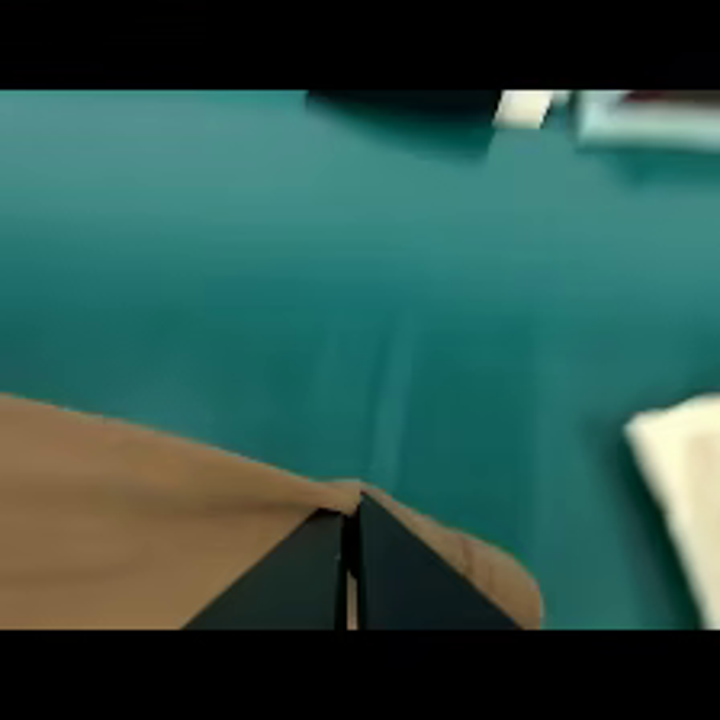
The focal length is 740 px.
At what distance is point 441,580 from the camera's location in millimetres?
119

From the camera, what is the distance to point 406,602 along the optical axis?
0.111 meters

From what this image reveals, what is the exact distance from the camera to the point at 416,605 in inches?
4.34

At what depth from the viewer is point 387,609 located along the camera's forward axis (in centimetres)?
11.2

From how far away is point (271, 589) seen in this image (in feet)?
0.381

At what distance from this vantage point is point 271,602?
112mm

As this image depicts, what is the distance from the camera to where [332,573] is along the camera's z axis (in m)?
0.126
